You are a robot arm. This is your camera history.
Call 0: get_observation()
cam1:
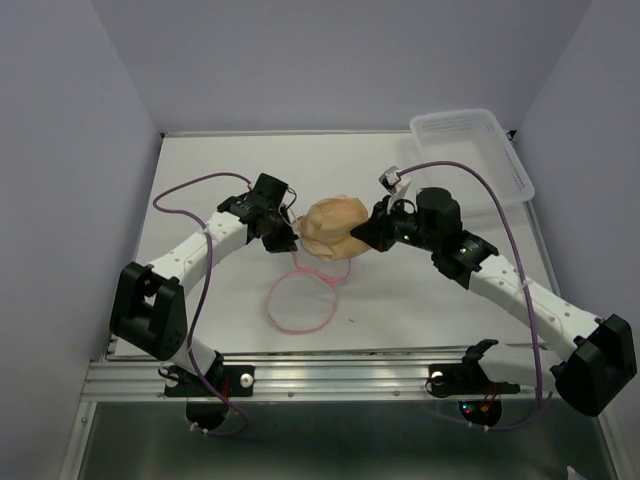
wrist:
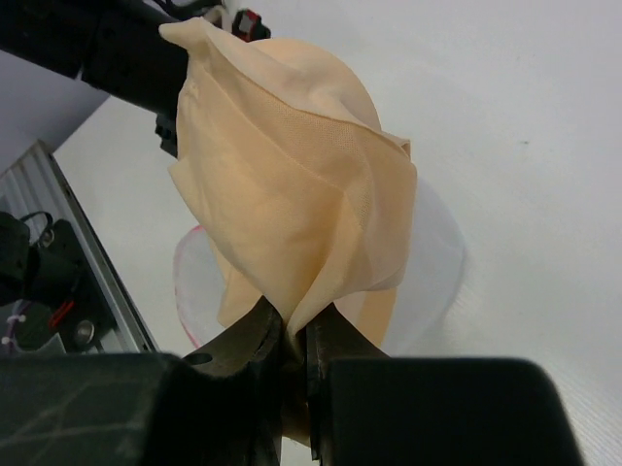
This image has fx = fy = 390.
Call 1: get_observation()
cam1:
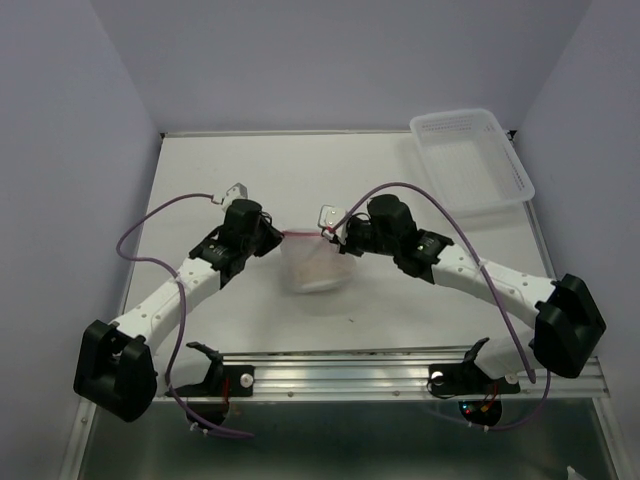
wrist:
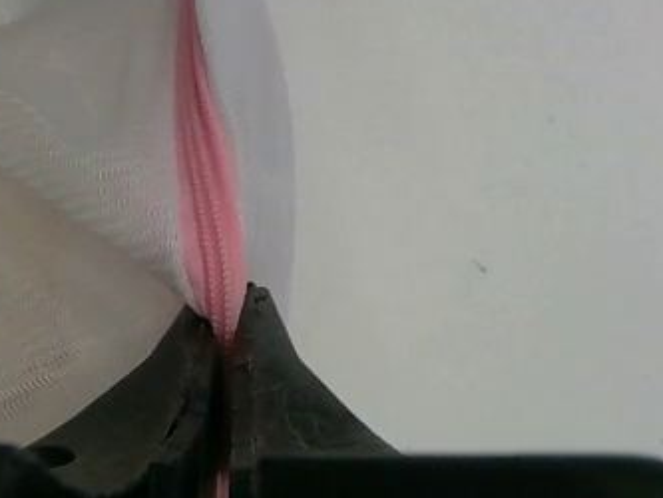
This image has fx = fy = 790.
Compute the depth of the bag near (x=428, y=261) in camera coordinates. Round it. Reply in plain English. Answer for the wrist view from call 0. Approximately 35 centimetres.
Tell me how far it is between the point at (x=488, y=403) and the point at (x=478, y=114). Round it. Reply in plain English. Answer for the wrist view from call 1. Estimated: 15 centimetres.
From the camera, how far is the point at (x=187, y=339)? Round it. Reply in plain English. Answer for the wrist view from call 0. It's 40 centimetres away.
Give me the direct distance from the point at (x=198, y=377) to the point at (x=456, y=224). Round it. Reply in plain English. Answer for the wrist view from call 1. That's roughly 31 centimetres.
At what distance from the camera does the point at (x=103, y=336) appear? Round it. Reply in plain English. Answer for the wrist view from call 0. About 44 centimetres from the camera.
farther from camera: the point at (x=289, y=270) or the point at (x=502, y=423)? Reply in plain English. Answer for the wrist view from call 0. The point at (x=289, y=270).
